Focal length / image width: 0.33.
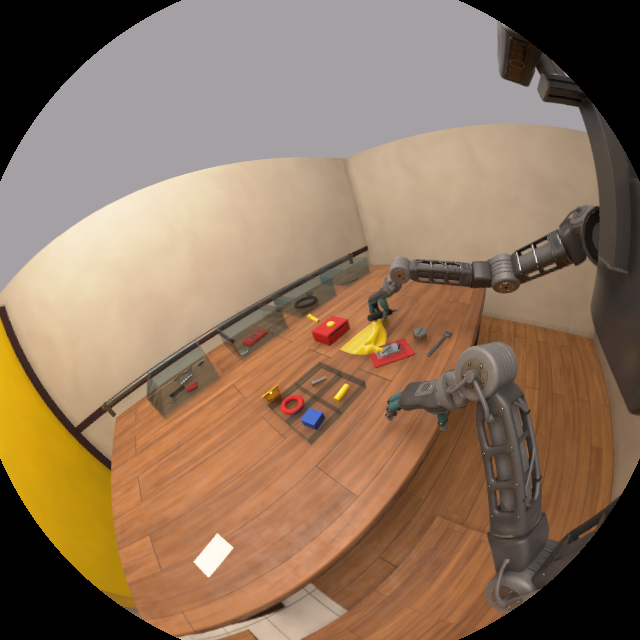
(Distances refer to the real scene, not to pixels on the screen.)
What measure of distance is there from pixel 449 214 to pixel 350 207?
110.5 centimetres

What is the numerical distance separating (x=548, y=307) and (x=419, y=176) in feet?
5.952

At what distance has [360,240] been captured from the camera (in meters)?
2.364

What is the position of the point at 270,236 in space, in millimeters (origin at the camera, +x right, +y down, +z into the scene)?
(-403, -681, 1589)

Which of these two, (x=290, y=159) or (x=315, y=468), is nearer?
(x=315, y=468)

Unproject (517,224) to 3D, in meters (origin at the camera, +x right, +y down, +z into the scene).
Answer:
(1.716, -0.830, 1.109)

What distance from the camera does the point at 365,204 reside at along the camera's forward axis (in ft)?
7.074

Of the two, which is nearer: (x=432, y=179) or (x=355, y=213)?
(x=432, y=179)

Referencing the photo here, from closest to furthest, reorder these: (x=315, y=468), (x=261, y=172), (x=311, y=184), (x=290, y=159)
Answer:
(x=315, y=468), (x=261, y=172), (x=290, y=159), (x=311, y=184)

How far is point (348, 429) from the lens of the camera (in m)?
0.495

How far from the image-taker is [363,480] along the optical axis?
0.359 metres

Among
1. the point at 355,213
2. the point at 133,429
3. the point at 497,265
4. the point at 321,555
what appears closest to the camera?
the point at 321,555

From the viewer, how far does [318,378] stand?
70.5 centimetres

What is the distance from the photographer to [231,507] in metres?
0.337

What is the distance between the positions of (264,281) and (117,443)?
4.959 feet

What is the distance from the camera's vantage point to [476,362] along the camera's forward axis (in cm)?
19.7

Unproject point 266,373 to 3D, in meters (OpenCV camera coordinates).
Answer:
(-0.214, 0.214, 0.806)

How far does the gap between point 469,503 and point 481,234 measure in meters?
2.054

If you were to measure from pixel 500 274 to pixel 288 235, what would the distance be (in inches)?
63.32

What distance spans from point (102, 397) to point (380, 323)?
182.4cm

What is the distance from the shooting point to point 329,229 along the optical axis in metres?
2.005

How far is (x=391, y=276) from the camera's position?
0.637 meters

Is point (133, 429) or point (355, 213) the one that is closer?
point (133, 429)
